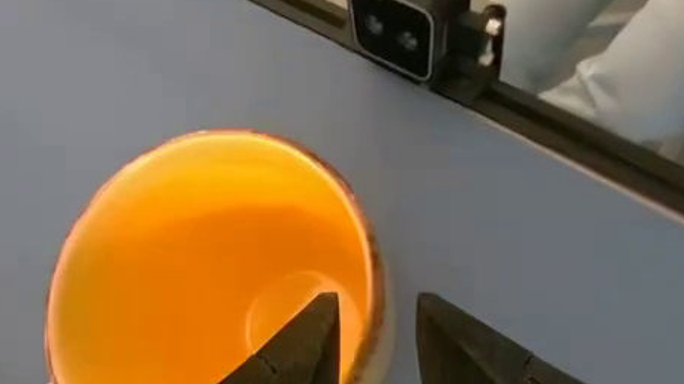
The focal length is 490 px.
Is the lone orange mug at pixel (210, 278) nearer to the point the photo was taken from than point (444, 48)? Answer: Yep
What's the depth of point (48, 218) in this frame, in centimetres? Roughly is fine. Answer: About 26 cm
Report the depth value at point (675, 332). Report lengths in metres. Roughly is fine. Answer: About 0.19 m
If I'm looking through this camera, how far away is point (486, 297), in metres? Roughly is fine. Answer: About 0.20 m
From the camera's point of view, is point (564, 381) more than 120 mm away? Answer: Nope
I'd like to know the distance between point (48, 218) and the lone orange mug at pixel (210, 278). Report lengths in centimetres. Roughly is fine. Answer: About 14 cm
